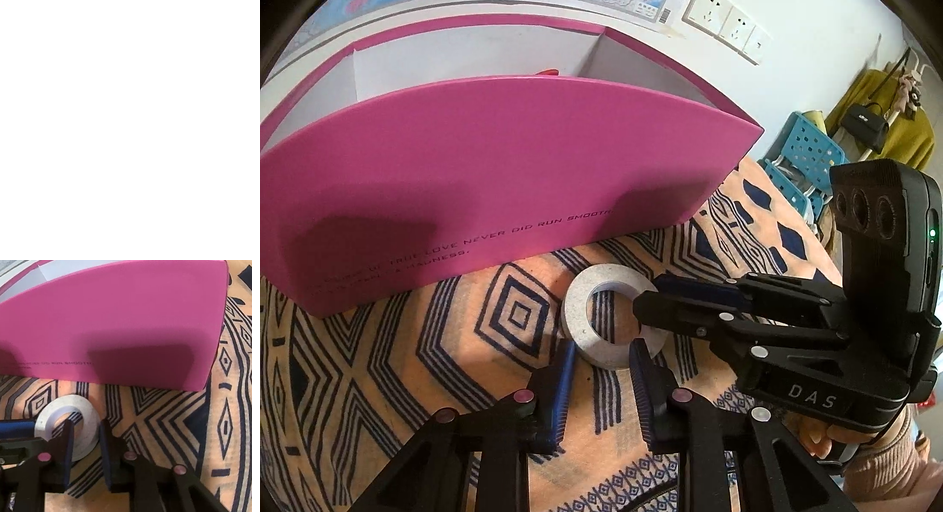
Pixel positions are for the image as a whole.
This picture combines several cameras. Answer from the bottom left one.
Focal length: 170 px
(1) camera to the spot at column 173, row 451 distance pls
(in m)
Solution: 0.109 metres.
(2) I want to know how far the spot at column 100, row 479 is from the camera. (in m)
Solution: Its depth is about 0.105 metres.
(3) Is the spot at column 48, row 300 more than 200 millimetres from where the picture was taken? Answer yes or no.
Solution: No
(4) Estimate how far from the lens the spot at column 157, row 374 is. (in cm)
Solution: Roughly 12.9 centimetres.
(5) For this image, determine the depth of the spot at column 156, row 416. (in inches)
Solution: The depth is 5.1 inches.
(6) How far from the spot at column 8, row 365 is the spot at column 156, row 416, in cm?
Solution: 18.4 centimetres or so.
